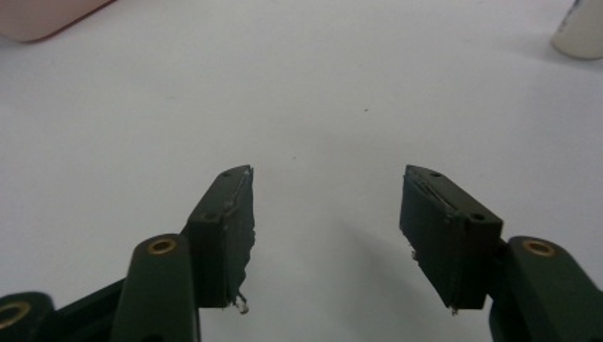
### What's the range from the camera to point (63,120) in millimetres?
184 millimeters.

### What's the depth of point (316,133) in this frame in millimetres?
165 millimeters.

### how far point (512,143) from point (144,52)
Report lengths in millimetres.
239 millimeters.

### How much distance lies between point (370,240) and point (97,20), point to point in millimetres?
276 millimeters.

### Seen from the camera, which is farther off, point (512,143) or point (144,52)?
Point (144,52).

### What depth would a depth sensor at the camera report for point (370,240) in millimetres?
128 millimeters.

